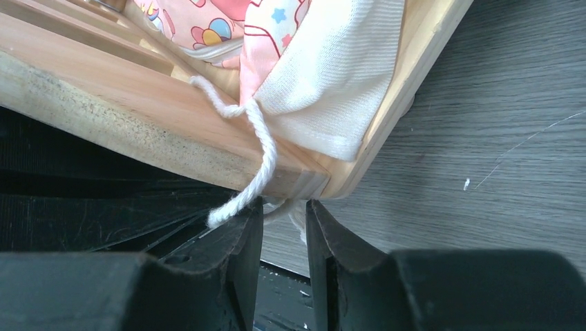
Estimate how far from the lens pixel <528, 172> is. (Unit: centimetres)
17.8 cm

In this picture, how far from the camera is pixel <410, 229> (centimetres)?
21.8 cm

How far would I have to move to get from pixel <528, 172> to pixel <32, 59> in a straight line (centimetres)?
23.9 cm

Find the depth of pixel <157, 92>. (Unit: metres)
0.125 m

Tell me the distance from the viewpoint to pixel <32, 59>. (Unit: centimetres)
8.6 cm

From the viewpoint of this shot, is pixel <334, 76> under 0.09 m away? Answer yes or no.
No

